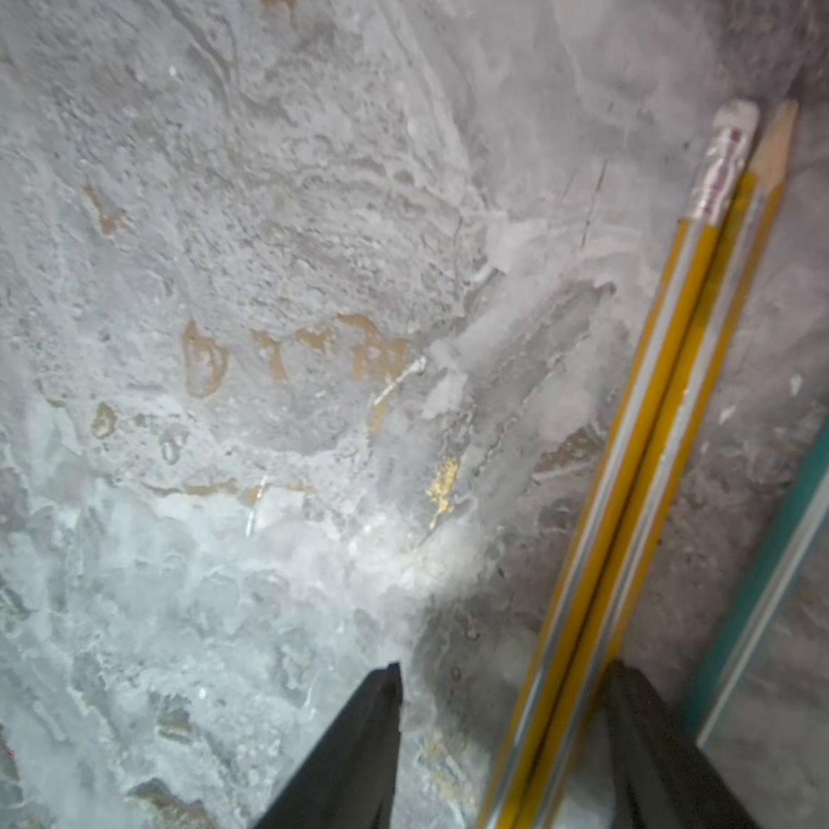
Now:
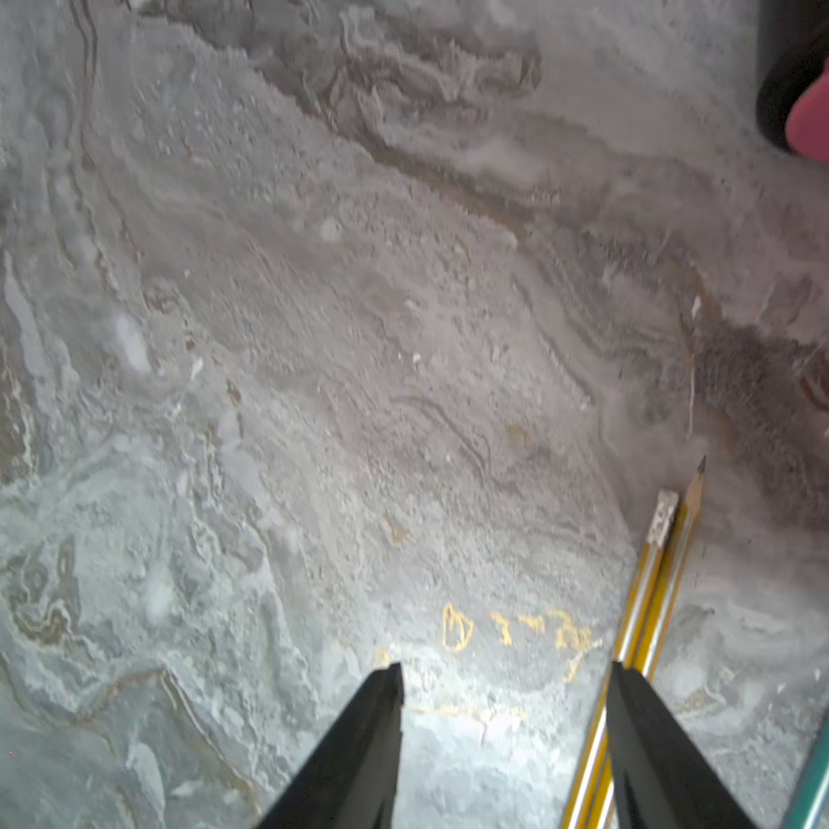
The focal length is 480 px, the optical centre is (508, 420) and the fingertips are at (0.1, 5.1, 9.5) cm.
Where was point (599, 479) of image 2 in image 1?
[417, 67]
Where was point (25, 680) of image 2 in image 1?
out of view
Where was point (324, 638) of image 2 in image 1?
[27, 396]
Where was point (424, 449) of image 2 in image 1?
[134, 61]
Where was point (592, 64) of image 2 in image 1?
out of view
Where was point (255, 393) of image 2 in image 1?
out of view
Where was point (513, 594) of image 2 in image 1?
[284, 297]
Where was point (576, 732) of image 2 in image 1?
[386, 509]
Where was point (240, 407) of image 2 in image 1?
out of view
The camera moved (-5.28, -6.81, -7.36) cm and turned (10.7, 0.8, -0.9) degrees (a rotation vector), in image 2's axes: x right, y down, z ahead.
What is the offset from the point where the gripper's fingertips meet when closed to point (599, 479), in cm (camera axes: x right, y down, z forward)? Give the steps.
Match in image 1: (417, 67)
Lens distortion: small
Without the rotation = (417, 67) rotated by (-10.7, -0.8, 0.9) degrees = (424, 188)
Disparity in y = 188 - 479 = -291 px
Pixels from centre = 188 - 420 = -232 px
Depth = (focal length * move down - pixels from centre * move ahead) / disparity = (480 * (-6.81) - (-232) * (-7.36)) / (-291) = (-3268.8 - 1707.52) / (-291) = -4976.32 / (-291) = 17.1 cm
Right of the camera = (x - centre x) * depth / focal length = (599 - 508) * 17.1 / 480 = 3.2 cm
Down from the camera = (y - centre y) * depth / focal length = (479 - 420) * 17.1 / 480 = 2.1 cm
From the fingertips = (right, down, depth) - fingertips = (3.2, 2.1, 17.1) - (0.1, 5.1, 9.5) = (3.1, -3.0, 7.6) cm
Between the fingers? no
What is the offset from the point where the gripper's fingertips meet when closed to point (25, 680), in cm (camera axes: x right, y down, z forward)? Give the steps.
Match in image 1: out of view, so can't triangulate
Depth by eye ~ 22.5 cm
Right of the camera ~ -22.7 cm
Down from the camera ~ 11.4 cm
From the fingertips = (right, down, depth) - fingertips = (-22.7, 11.4, 22.5) - (0.1, 5.1, 9.5) = (-22.8, 6.3, 13.0) cm
Between the fingers? no
